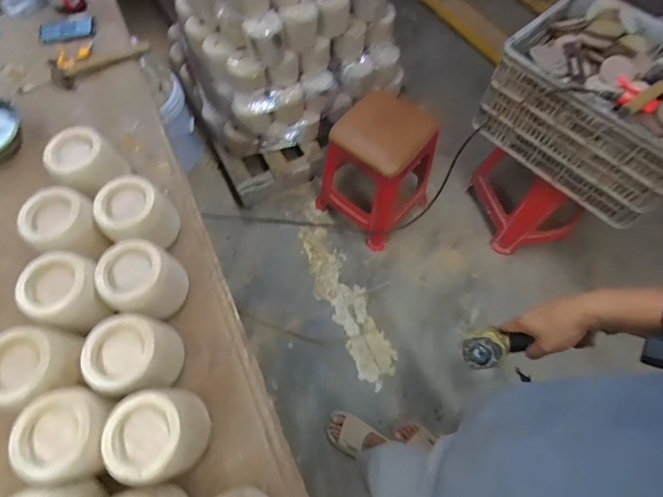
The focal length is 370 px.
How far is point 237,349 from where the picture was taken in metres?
0.74

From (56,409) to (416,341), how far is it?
107.7cm

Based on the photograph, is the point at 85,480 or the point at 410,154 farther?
the point at 410,154

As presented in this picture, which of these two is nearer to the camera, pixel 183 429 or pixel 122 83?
pixel 183 429

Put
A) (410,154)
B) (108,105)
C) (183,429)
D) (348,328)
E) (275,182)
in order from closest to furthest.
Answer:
(183,429) < (108,105) < (410,154) < (348,328) < (275,182)

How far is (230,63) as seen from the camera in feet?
3.88

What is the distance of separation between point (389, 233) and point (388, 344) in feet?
1.33

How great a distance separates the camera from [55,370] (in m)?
0.62

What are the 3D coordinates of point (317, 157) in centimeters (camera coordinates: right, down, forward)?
(-5.8, -37.1, 151.5)

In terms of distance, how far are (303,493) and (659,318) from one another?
0.60 metres

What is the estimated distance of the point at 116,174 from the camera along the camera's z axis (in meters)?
0.80

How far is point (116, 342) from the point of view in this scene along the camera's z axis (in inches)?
24.26

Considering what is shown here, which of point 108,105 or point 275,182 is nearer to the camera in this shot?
point 108,105

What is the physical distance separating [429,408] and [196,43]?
1511mm

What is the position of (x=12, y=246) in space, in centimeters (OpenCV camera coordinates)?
(-71.4, -0.4, 82.6)

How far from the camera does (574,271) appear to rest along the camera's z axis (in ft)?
4.69

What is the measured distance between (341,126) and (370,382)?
0.86m

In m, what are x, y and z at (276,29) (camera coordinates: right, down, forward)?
(-0.173, -0.693, 1.172)

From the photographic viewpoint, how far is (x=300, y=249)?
146.9 cm

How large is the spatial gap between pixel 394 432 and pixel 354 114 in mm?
1032

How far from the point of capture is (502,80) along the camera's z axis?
1.01 meters

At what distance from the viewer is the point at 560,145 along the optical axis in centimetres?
98.8

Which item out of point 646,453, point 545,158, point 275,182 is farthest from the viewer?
point 275,182
